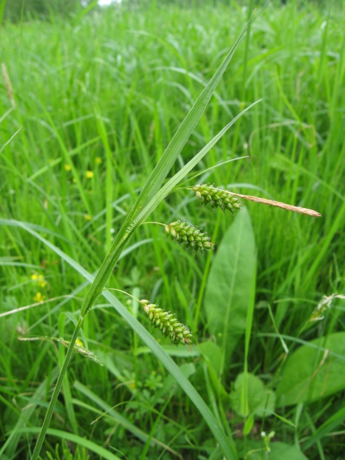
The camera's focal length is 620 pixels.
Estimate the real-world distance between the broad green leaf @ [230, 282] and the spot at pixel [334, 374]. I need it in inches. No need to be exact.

4 in

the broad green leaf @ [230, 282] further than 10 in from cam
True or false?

true

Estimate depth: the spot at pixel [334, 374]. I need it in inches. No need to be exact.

15 in

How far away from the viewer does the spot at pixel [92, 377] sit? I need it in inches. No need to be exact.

15 in

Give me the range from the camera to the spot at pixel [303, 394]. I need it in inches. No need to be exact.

15 in

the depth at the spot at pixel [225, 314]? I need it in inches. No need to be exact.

17 in

